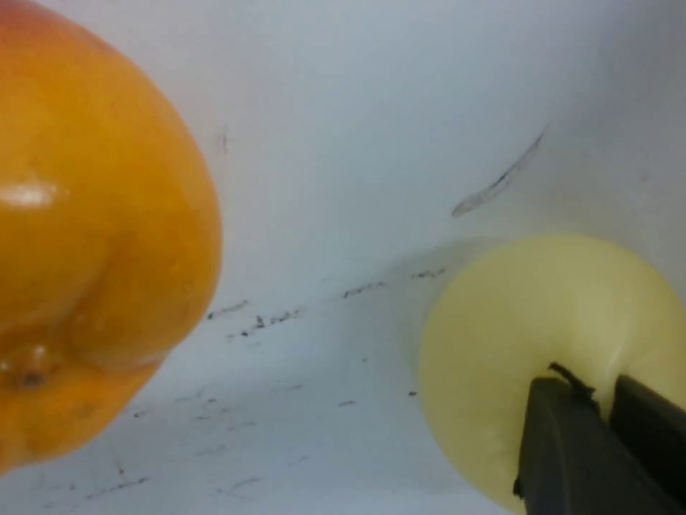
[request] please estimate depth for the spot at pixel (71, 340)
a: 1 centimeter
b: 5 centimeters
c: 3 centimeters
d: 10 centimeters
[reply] d
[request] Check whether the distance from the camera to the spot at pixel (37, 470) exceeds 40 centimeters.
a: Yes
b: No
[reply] b
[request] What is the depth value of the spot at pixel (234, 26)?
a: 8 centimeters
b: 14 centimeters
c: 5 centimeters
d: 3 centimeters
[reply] b
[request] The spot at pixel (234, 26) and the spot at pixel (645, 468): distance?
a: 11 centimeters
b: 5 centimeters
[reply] a
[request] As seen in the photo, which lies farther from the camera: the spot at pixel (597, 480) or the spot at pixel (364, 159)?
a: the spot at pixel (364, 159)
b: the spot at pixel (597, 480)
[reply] a
